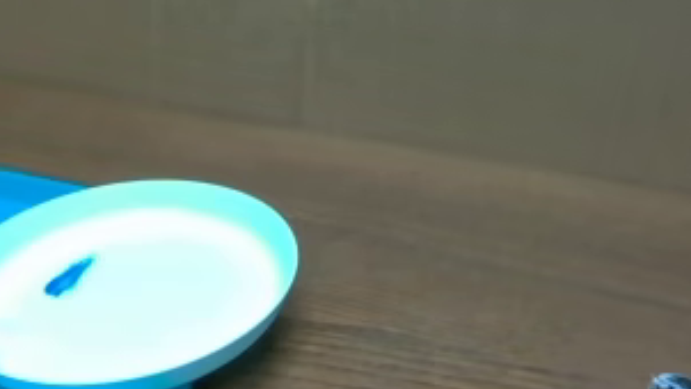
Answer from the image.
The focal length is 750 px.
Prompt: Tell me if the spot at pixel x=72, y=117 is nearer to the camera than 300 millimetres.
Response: nope

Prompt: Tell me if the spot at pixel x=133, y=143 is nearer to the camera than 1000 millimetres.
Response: yep

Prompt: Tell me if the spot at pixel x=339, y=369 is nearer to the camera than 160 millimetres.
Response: nope

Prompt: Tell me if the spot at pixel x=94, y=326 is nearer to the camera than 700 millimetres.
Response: yep

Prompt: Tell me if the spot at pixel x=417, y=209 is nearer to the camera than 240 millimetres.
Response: nope

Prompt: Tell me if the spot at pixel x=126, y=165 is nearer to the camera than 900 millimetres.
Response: yep

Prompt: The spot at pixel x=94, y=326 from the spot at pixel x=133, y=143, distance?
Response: roughly 249 millimetres

